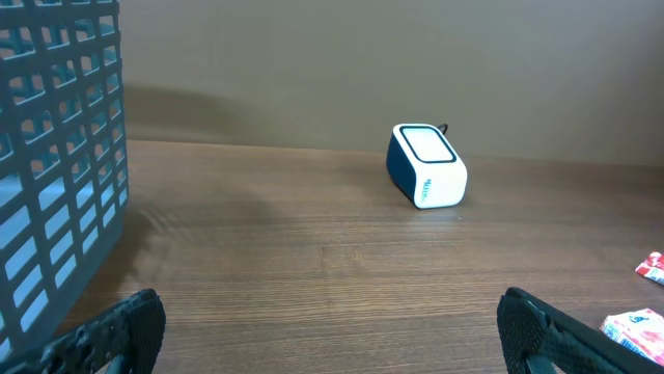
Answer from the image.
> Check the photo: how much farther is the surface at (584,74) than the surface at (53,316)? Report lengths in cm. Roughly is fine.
40
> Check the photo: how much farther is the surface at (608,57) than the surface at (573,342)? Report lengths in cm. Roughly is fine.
57
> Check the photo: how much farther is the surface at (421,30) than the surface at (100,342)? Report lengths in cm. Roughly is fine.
48
